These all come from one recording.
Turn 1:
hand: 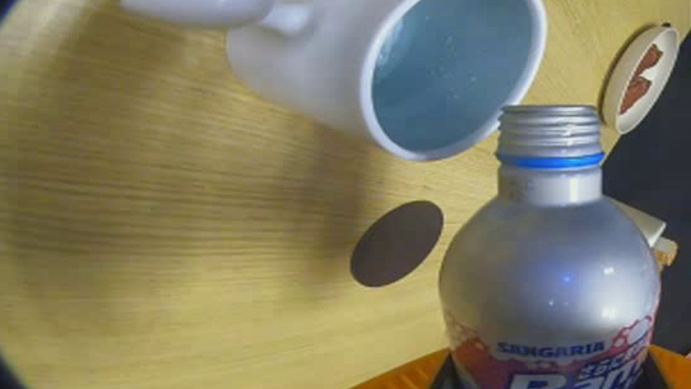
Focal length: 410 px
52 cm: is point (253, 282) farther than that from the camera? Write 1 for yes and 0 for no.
0
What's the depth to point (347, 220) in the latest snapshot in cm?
It's roughly 29.3 cm from the lens.
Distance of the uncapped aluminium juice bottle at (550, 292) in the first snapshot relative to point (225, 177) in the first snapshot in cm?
Just about 17.5 cm.
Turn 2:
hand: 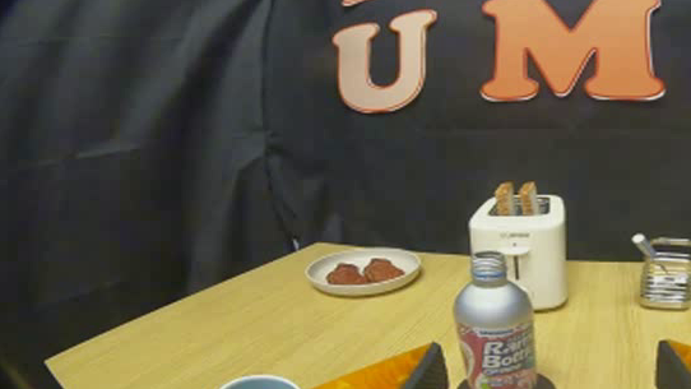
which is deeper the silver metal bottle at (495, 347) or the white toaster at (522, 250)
The white toaster lies farther out.
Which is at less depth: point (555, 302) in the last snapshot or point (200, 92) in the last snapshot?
Point (555, 302) in the last snapshot sits closer.
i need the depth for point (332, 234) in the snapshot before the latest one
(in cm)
The depth is 28.9 cm.
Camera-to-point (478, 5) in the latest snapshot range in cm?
It's 79.8 cm away.
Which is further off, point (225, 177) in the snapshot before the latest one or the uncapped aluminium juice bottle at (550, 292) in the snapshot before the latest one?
I think point (225, 177) in the snapshot before the latest one.
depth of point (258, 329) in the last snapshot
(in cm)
The camera is 61.9 cm from point (258, 329) in the last snapshot.
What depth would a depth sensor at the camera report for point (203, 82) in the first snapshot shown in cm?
About 17.6 cm from the camera.
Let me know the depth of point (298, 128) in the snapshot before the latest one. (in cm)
That's 22.8 cm.
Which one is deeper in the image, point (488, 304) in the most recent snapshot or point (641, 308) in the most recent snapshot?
Looks like point (641, 308) in the most recent snapshot.
